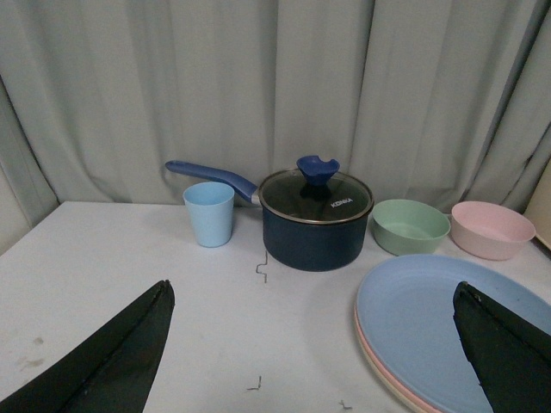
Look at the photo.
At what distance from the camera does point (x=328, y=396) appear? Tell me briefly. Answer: Seen from the camera, point (x=328, y=396) lies at a depth of 33.5 cm.
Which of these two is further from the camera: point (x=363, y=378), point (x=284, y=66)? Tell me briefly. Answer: Comparing point (x=284, y=66) and point (x=363, y=378), the more distant object is point (x=284, y=66).
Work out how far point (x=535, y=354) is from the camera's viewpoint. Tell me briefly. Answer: Measured from the camera, point (x=535, y=354) is 7.2 cm away.
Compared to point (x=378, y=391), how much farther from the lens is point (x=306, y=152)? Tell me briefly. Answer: The distance from the camera to point (x=306, y=152) exceeds that to point (x=378, y=391) by 23.1 cm.
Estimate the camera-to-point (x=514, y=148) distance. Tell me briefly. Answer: Along the camera's viewing axis, point (x=514, y=148) is 54.6 cm out.
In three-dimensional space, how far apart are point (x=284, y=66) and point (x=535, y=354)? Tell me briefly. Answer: A string stretched from point (x=284, y=66) to point (x=535, y=354) would measure 47.6 cm.
